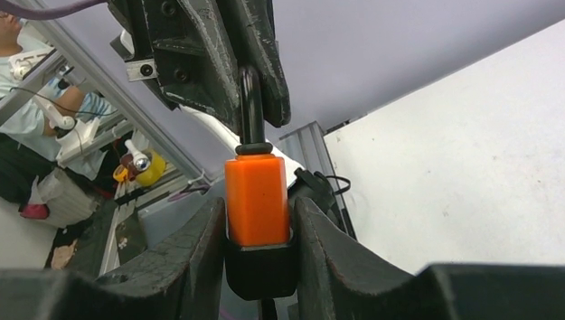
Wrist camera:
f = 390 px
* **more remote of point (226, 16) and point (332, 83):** point (332, 83)
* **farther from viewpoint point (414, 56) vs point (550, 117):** point (414, 56)
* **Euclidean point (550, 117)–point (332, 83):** 377 mm
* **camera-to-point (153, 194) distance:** 996 mm
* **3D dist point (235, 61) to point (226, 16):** 22 mm
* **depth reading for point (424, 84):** 837 mm
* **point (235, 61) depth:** 129 mm
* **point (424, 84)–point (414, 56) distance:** 77 mm
